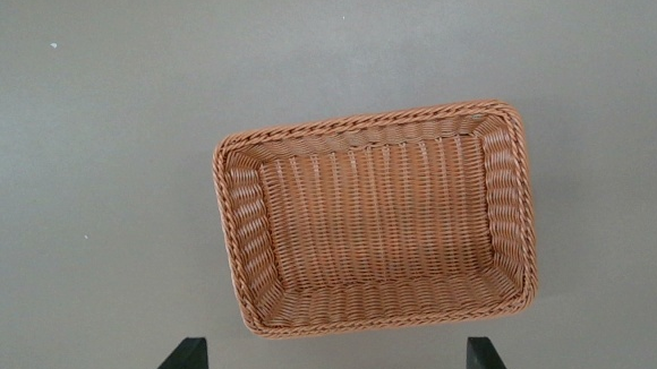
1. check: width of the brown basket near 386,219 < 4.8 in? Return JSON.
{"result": false}
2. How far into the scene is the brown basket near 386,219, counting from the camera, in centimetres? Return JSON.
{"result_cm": 54.4}
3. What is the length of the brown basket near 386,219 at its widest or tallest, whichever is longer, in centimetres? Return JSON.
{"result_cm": 34.1}
